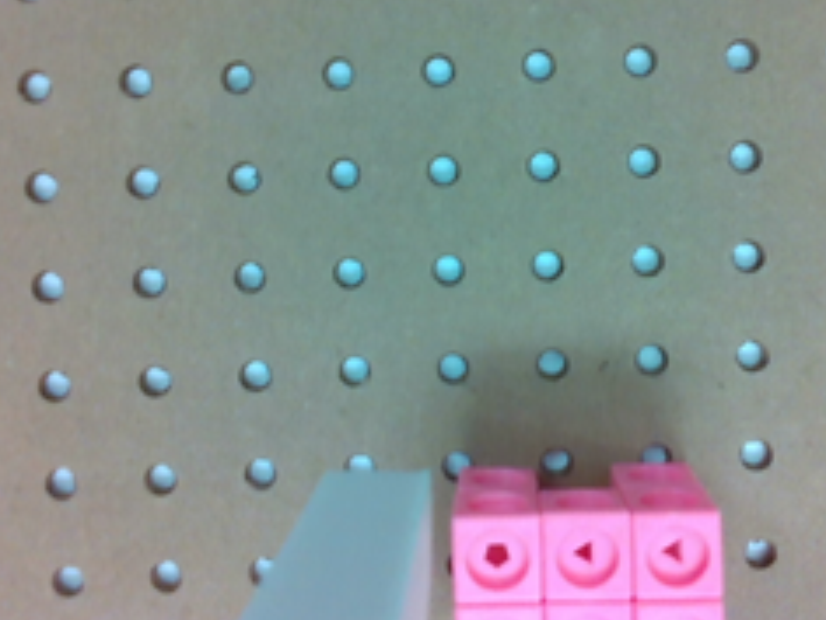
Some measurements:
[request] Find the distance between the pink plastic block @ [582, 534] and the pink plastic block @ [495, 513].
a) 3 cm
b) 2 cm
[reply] b) 2 cm
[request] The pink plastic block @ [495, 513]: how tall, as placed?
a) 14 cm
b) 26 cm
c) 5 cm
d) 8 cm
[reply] c) 5 cm
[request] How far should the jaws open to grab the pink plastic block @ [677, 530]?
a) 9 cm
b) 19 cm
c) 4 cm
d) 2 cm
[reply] d) 2 cm
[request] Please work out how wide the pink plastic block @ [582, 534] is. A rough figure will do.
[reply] 2 cm
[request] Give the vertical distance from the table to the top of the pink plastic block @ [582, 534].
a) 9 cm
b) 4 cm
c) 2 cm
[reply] b) 4 cm
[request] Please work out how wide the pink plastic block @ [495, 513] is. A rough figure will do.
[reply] 2 cm
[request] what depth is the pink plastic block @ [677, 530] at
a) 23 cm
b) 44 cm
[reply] a) 23 cm
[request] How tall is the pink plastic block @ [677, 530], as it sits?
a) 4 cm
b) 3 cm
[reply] a) 4 cm
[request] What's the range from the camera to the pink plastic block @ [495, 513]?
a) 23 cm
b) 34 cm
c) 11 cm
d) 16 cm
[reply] a) 23 cm
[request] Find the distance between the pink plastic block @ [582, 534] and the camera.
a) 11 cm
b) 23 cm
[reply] b) 23 cm
